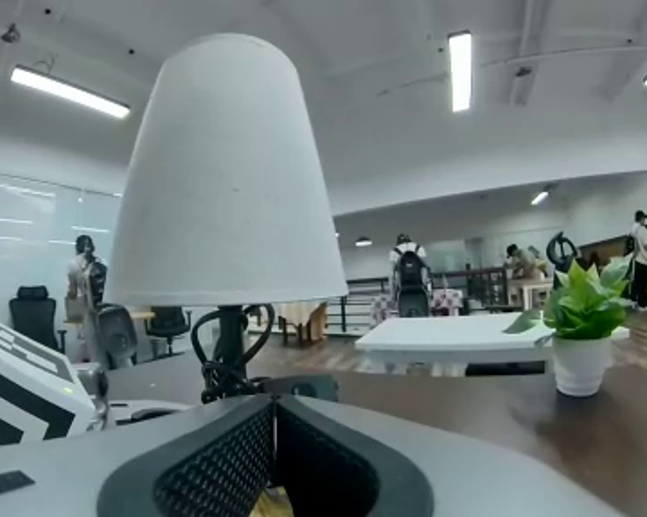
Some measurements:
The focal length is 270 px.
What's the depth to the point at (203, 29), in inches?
85.0 inches
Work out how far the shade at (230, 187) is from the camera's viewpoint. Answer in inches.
4.7 inches
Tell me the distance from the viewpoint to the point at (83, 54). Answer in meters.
1.831 meters
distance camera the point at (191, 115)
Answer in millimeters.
124 millimeters
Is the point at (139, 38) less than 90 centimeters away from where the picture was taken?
No
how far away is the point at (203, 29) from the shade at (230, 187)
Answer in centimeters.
332.5 centimeters
